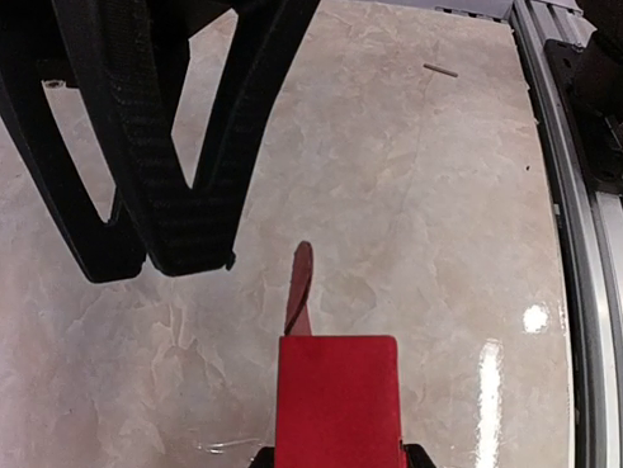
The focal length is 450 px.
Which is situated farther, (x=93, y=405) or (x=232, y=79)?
(x=93, y=405)

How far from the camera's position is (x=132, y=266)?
0.10 metres

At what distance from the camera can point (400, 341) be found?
22.4cm

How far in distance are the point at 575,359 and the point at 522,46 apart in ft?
1.10

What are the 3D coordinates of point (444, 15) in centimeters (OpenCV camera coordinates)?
(13.7, -22.9, 41.8)

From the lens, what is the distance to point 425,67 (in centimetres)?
36.0

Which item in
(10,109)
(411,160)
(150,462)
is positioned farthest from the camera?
(411,160)

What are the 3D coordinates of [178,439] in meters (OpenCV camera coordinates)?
(-0.066, 0.099, 0.197)

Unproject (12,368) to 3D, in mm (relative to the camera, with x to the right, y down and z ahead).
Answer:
(-176, 77, 214)

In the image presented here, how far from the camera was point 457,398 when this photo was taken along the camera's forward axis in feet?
0.68

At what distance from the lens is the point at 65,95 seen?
0.35m

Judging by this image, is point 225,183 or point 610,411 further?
point 610,411

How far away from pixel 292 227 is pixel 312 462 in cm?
19.5

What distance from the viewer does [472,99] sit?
33.5 centimetres

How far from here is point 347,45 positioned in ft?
1.25

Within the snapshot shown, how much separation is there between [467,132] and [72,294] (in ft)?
0.95

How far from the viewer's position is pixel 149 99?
0.244 feet

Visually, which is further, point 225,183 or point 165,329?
point 165,329

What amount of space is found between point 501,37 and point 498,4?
0.12 m

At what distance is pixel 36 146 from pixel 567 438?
254 millimetres

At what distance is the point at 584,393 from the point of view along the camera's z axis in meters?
0.21

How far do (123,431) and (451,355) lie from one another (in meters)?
0.17

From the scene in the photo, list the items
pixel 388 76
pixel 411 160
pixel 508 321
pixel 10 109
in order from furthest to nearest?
pixel 388 76, pixel 411 160, pixel 508 321, pixel 10 109
